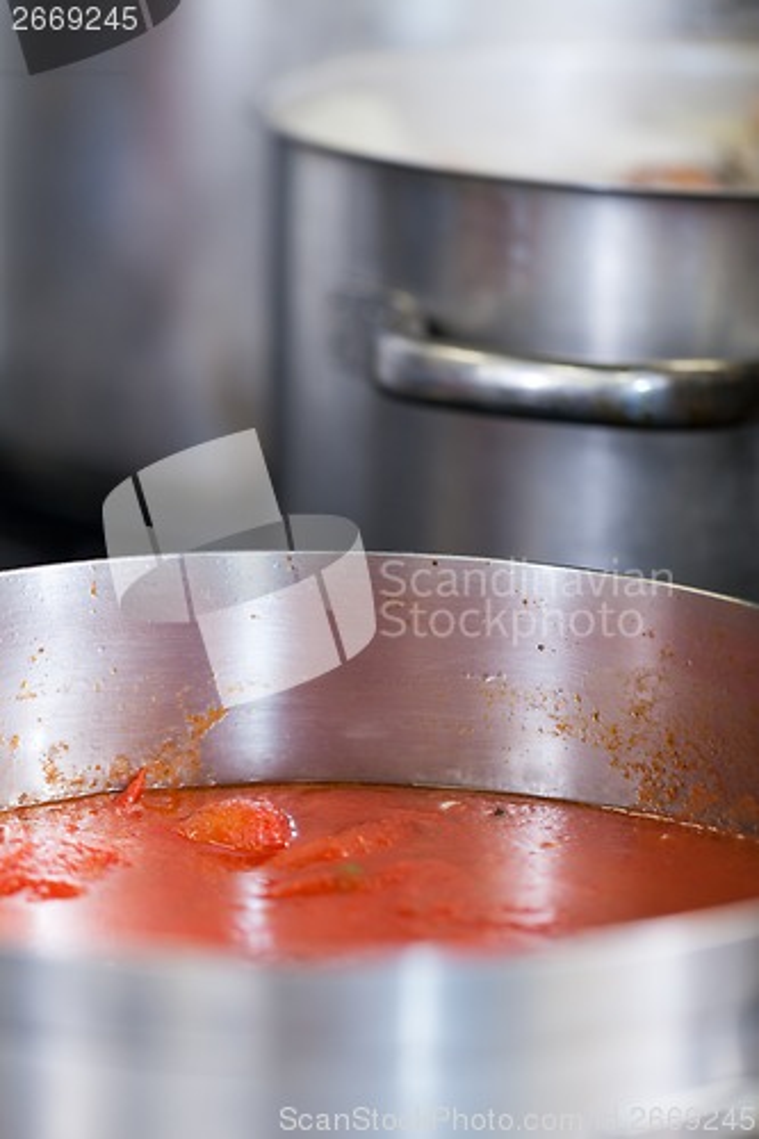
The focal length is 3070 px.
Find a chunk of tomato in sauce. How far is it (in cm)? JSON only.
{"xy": [240, 825], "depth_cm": 125.8}
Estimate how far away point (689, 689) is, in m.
1.295
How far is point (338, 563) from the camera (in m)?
1.305
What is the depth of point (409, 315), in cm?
171.5
